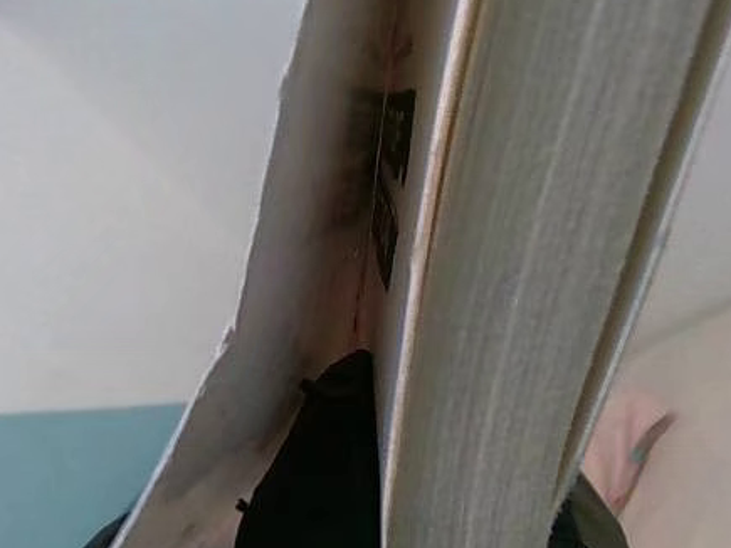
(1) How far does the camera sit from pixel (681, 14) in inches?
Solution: About 2.1 inches.
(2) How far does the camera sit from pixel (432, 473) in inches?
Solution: About 2.4 inches.
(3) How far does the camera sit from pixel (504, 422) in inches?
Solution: About 2.4 inches.
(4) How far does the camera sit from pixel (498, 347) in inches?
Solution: About 2.4 inches.
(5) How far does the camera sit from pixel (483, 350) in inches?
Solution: About 2.4 inches.
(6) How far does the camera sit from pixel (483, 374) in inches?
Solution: About 2.4 inches.
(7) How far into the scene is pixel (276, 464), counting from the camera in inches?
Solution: Close to 2.9 inches.
